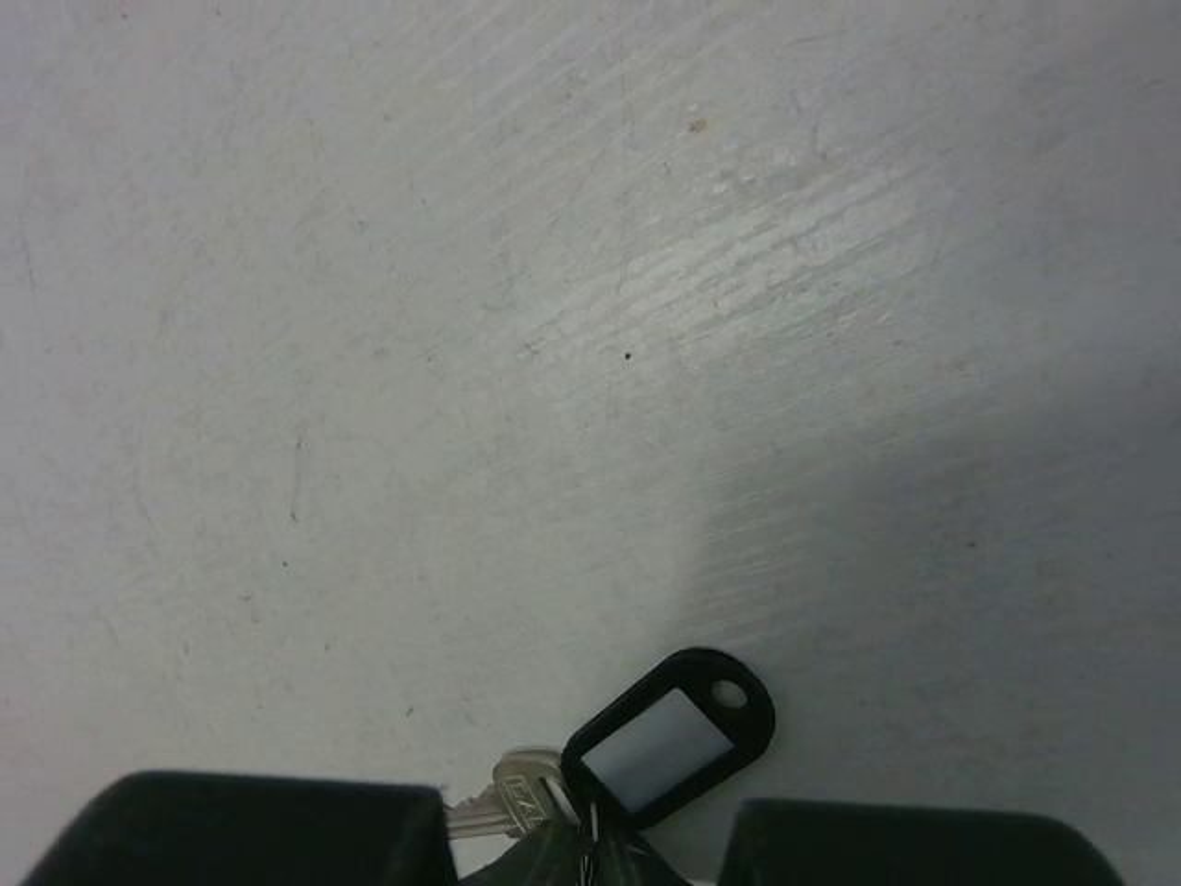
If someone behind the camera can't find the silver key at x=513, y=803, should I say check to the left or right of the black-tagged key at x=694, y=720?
left
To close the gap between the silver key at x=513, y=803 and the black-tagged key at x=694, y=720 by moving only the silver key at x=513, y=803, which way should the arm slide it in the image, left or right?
right
